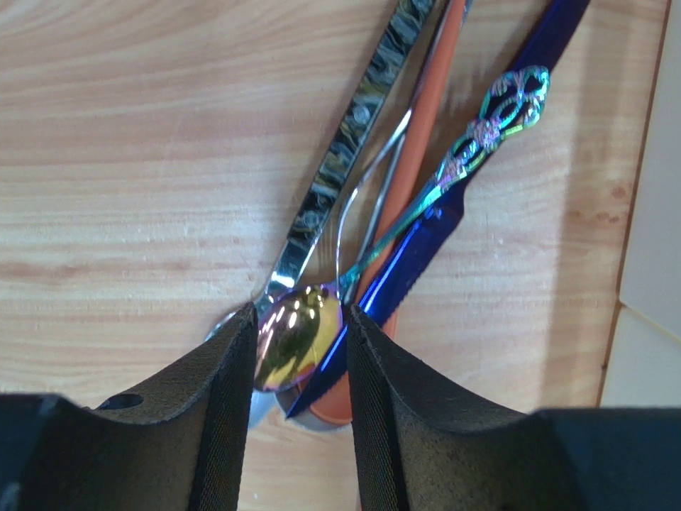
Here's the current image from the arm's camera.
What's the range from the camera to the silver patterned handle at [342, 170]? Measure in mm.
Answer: Close to 187 mm.
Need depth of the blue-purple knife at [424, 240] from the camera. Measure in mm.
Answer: The camera is 191 mm from the blue-purple knife at [424, 240].
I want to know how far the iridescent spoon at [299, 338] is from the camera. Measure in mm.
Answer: Approximately 195 mm.
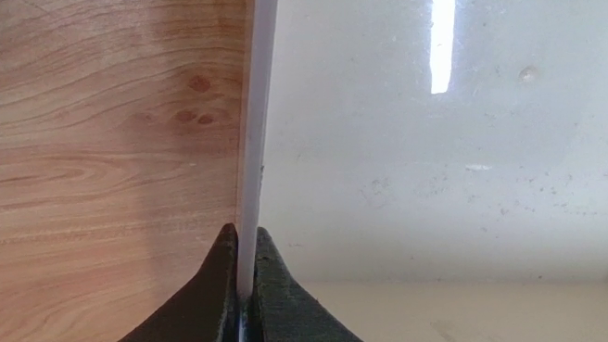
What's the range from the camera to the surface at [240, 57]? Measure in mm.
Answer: Close to 154 mm.
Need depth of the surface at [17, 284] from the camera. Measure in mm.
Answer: The camera is 196 mm from the surface at [17, 284].
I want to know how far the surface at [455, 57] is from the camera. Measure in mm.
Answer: Approximately 166 mm.
